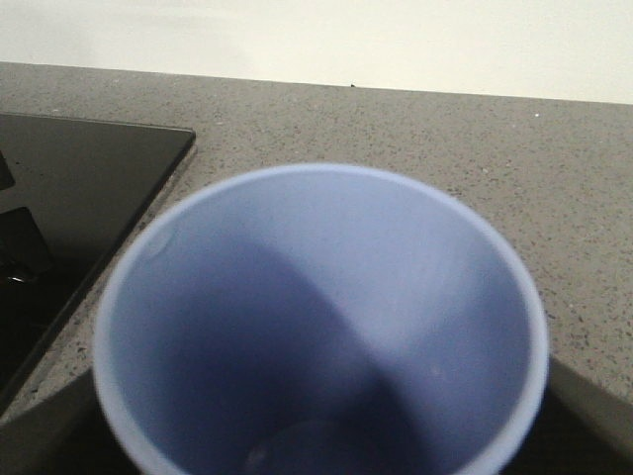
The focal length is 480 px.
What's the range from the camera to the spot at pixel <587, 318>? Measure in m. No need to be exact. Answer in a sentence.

The spot at pixel <587, 318> has a depth from the camera of 0.23 m.

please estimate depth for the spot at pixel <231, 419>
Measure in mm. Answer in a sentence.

From the lens, the spot at pixel <231, 419> is about 118 mm away.

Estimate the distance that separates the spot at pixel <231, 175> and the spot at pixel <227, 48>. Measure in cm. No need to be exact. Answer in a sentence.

The spot at pixel <231, 175> and the spot at pixel <227, 48> sit about 15 cm from each other.

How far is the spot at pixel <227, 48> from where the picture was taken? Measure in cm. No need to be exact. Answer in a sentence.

The camera sees the spot at pixel <227, 48> at a depth of 42 cm.

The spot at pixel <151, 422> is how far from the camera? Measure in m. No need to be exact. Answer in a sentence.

The spot at pixel <151, 422> lies at roughly 0.08 m from the camera.

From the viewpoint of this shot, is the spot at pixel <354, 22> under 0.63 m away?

yes

